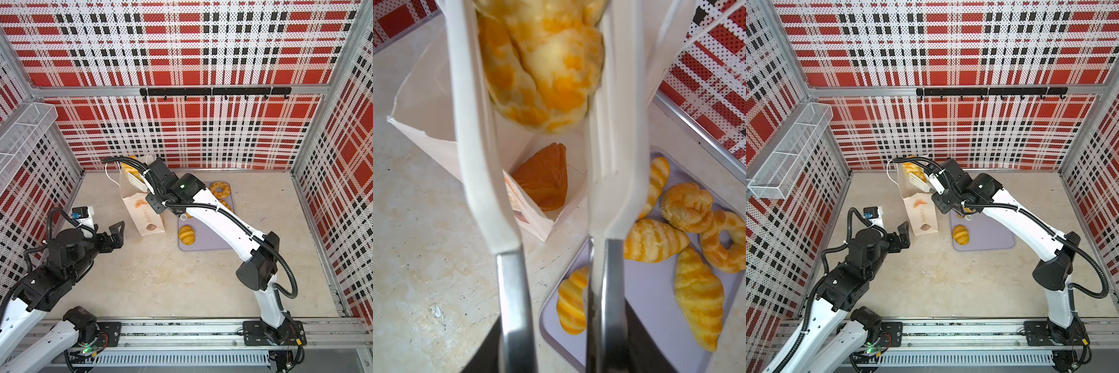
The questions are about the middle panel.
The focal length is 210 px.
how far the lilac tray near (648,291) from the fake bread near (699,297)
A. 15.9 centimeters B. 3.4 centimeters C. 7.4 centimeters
C
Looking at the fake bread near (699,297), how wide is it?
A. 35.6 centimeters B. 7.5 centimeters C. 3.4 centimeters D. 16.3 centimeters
B
